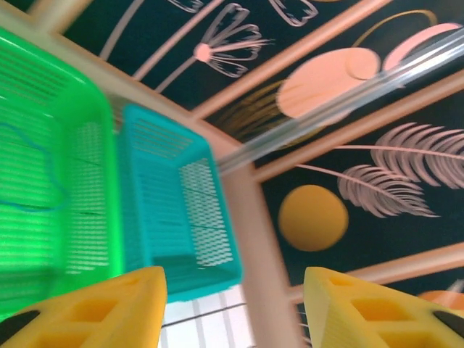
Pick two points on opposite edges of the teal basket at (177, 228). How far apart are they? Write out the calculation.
Real span ~ 35.1 cm
Edge pixels: (143, 109), (191, 298)
Span in pixels = sqrt((191 - 143)**2 + (298 - 109)**2) = 195 px
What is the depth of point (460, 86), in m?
0.641
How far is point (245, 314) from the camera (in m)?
0.733
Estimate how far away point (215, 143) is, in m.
0.843
